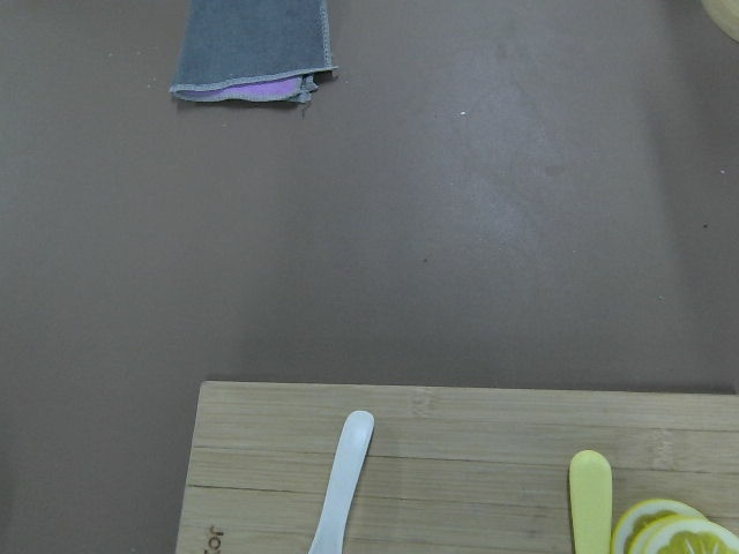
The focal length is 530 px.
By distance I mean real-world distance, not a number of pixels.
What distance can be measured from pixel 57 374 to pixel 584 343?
1.180ft

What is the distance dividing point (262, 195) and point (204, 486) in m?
0.206

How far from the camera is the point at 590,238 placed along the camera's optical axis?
35.8cm

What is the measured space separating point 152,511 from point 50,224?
0.780 feet

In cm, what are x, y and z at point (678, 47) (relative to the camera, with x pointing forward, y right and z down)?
(39.9, 23.1, -17.1)

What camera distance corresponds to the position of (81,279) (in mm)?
400

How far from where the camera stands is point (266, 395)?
1.099 feet

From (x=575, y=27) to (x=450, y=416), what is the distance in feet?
1.039

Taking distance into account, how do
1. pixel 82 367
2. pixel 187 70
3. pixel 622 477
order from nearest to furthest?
pixel 622 477
pixel 82 367
pixel 187 70

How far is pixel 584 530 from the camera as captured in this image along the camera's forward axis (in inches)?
11.00

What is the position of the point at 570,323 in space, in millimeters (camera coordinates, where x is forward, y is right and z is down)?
(341, 128, 31)

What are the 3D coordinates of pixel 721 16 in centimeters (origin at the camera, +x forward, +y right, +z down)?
(39.6, 26.2, -19.3)

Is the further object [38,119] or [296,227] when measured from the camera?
[38,119]

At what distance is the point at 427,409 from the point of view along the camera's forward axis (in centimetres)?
31.9

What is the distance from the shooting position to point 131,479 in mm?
345

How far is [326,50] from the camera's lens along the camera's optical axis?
43.5 cm

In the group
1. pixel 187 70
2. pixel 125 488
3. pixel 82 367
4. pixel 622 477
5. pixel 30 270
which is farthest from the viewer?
pixel 187 70

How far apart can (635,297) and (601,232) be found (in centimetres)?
4.9

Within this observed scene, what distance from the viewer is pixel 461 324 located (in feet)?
1.149

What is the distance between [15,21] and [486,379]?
540 millimetres

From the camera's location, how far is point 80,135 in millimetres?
447

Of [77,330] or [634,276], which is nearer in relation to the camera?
[634,276]

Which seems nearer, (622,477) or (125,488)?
(622,477)
